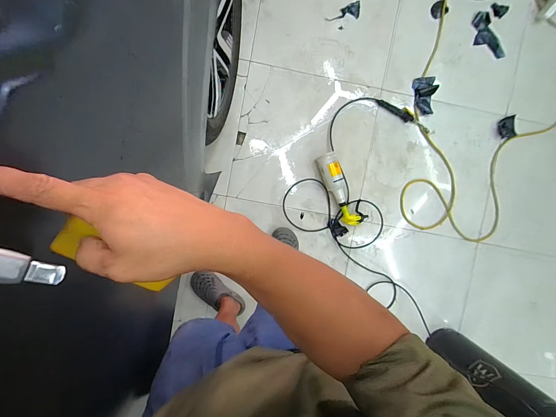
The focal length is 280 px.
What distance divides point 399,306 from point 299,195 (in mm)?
744

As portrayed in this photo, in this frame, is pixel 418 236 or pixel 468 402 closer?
pixel 468 402

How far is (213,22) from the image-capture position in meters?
0.47

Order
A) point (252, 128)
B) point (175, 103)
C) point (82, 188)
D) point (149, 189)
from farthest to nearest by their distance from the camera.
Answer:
point (252, 128) > point (175, 103) > point (149, 189) > point (82, 188)

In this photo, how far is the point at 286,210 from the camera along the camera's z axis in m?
1.27

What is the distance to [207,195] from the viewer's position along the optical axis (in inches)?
36.29

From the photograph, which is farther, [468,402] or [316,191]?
[316,191]

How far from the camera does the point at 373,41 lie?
1.26 metres

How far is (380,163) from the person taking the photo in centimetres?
128.2

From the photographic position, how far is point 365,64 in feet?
4.13

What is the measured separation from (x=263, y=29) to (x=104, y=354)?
131.7cm

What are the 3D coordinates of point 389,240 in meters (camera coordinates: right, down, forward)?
(0.570, 0.163, 1.427)

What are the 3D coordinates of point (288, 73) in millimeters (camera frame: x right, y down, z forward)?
(47, -612, 1261)

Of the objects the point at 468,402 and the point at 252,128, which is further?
the point at 252,128

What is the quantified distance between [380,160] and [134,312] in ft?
3.71

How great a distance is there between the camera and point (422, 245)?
1.36m

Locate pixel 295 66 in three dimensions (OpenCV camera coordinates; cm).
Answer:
(8.0, -64.4, 126.6)

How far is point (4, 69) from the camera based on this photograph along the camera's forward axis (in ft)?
0.62

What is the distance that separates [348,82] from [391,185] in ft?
1.68

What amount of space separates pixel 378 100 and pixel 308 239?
0.71 metres

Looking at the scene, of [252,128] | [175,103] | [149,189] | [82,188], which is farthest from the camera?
[252,128]

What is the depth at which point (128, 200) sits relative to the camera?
19.2 cm

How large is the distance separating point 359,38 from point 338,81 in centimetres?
21.3
